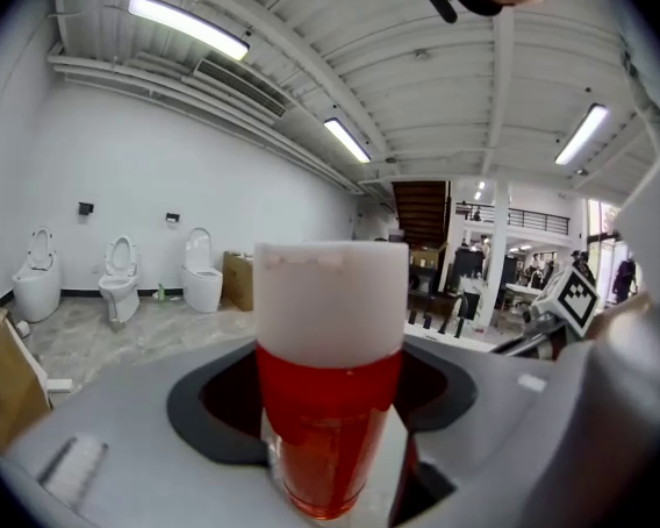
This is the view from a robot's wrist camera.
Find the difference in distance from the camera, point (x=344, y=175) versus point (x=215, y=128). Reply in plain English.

Point (x=344, y=175) is farther by 2.21m.

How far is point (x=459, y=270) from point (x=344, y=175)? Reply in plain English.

I get 3.32m.

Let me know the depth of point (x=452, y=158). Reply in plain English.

The depth is 2.50m.

